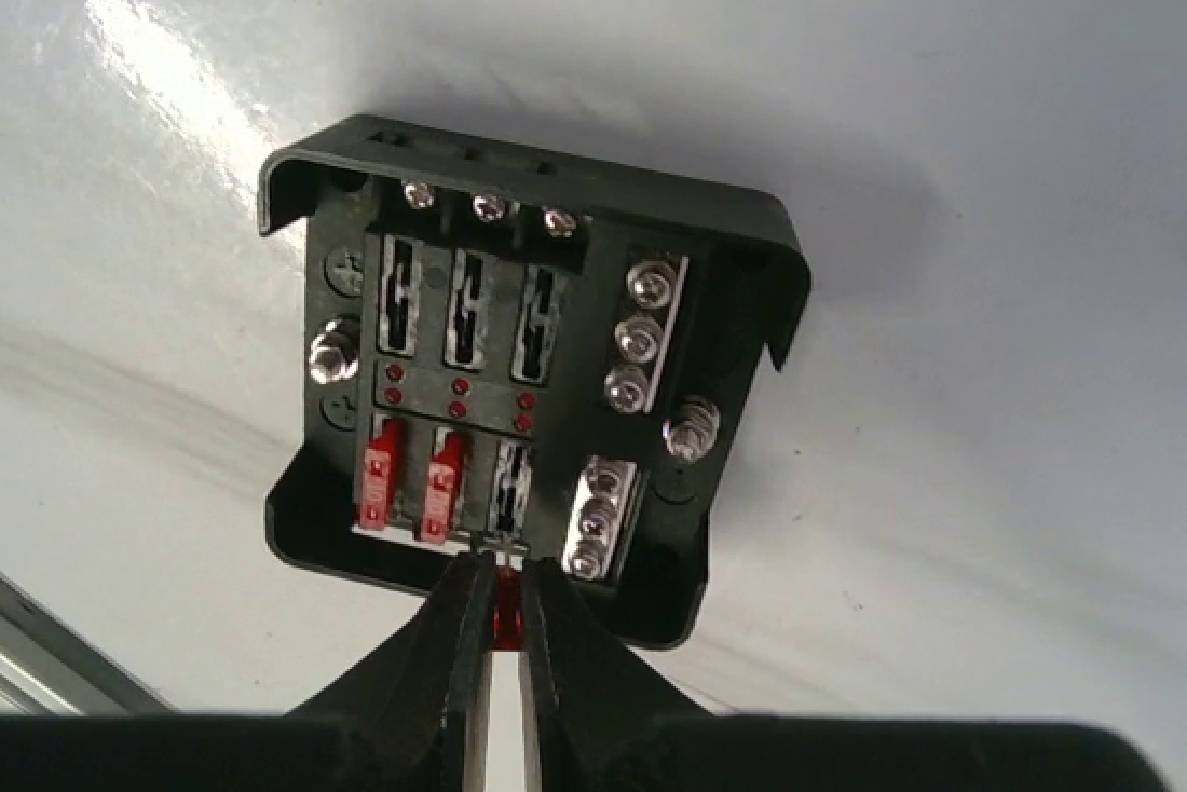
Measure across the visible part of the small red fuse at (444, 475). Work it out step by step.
Real size: about 2.2 cm
Opposite edges: (434, 543), (451, 434)
Size in pixels = sqrt((451 - 434)^2 + (543 - 434)^2) = 110 px
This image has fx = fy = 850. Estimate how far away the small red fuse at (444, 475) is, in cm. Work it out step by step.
Distance from the camera = focal length * real size / size in pixels = 850 * 2.2 / 110 = 17.0 cm
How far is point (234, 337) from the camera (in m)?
0.194
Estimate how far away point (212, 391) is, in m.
0.203
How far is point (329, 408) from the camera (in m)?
0.183
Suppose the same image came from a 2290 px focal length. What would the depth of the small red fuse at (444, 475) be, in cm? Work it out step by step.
Distance from the camera = focal length * real size / size in pixels = 2290 * 2.2 / 110 = 45.8 cm
